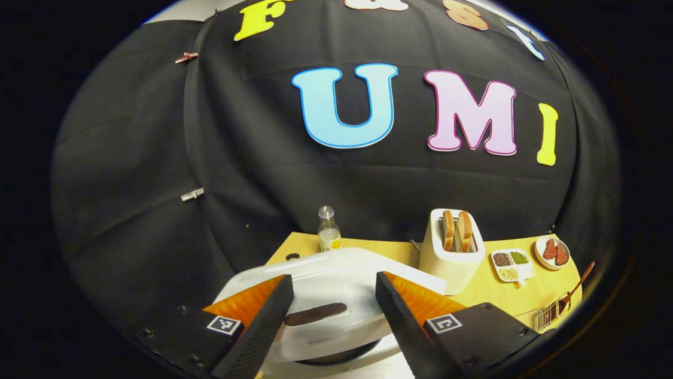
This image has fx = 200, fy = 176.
From the lens, point (189, 79) is about 51.0 cm away.
From the lens, point (210, 83) is about 53.5 cm away.
From the lens, point (356, 184) is about 62.8 cm away.
From the lens, point (459, 179) is about 54.4 cm away.
From the lens, point (285, 136) is about 60.9 cm away.
